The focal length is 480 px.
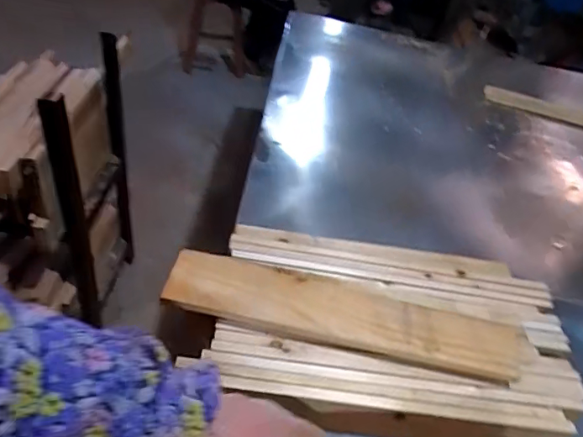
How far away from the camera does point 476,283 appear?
0.723 m

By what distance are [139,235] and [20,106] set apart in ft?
2.167

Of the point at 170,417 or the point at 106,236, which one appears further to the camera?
the point at 106,236

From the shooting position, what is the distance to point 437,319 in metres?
0.644

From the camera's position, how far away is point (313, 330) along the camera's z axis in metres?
0.611

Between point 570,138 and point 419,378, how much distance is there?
142.8 cm

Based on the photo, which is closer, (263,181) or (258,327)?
(258,327)

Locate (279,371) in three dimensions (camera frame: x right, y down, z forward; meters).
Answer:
(-0.015, 0.186, 0.583)

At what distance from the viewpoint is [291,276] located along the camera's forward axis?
0.639 metres

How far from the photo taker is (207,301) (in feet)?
1.969

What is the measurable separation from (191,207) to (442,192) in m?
0.944

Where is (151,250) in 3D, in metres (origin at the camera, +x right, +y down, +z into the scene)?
(-0.513, 0.119, 1.765)

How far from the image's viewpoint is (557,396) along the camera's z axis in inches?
24.08

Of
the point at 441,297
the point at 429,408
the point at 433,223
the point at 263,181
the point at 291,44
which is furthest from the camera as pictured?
the point at 433,223

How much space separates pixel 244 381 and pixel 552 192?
155.4 cm

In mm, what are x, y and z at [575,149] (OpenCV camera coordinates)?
(978, -239, 1659)

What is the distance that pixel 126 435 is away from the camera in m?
0.401

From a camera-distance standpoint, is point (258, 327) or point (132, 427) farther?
point (258, 327)

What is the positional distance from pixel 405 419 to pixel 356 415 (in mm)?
60

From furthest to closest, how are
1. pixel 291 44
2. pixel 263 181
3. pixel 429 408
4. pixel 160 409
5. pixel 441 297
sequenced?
pixel 291 44, pixel 263 181, pixel 441 297, pixel 429 408, pixel 160 409

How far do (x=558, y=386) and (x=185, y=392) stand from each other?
48.4 centimetres

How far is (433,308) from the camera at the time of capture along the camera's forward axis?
662 millimetres

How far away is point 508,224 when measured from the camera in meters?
1.809
